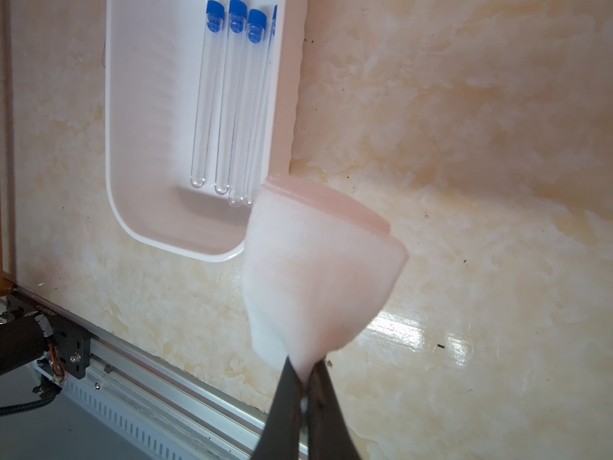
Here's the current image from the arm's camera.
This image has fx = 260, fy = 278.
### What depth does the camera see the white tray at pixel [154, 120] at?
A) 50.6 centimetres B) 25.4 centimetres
B

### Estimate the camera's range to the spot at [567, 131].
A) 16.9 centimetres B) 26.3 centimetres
A

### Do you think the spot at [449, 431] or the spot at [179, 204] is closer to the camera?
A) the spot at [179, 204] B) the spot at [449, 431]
B

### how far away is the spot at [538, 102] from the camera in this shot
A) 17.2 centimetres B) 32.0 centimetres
A

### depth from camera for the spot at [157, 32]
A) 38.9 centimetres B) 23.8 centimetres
B

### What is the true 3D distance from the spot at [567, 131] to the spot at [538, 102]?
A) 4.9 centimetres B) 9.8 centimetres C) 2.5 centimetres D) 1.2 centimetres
C

